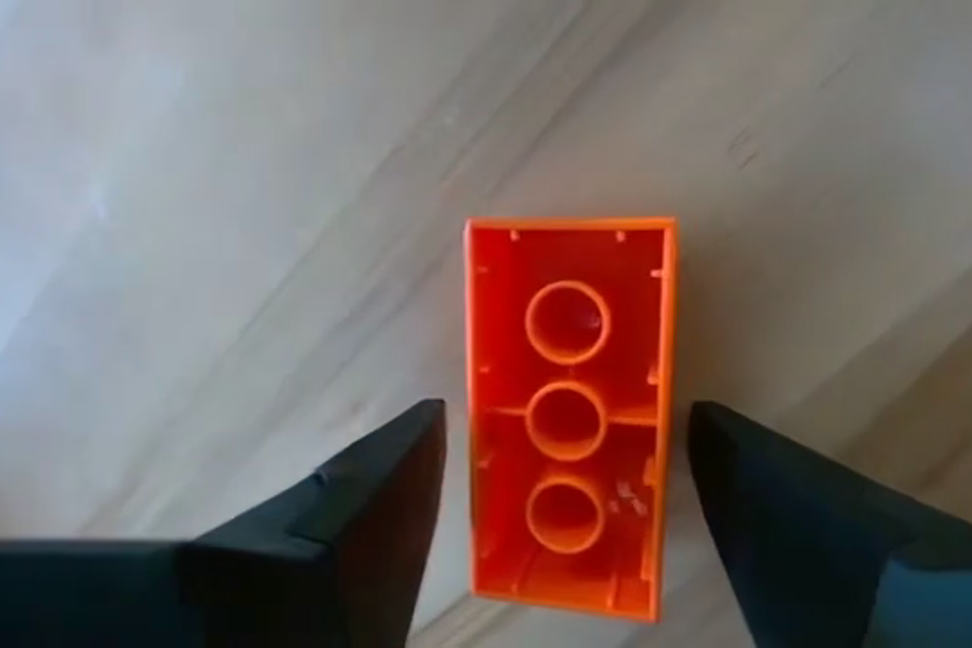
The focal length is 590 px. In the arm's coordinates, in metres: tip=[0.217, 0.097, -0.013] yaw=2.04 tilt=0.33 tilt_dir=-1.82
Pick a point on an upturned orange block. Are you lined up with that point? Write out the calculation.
Upturned orange block: pixel (569, 409)
Going straight down, the gripper lands at: (579, 431)
Error right in the image: about 0.001 m
Error up in the image: about 0.008 m
Image right, in the arm's axes = (cos(yaw), sin(yaw)) = (cos(2.04), sin(2.04)) = (-0.452, 0.892)
Image up, in the arm's axes = (-sin(yaw), cos(yaw)) = (-0.892, -0.452)
Move = error right * image right + error up * image up = 0.001 * (-0.452, 0.892) + 0.008 * (-0.892, -0.452) = (-0.008, -0.003) m
Goal = tip + move = (0.217, 0.097) + (-0.008, -0.003) = (0.209, 0.094) m
Length of the move = sqrt((-0.008)^2 + (-0.003)^2) = 0.009 m
Lined up (within 0.02 m)? 0.009 < 0.02, so yes
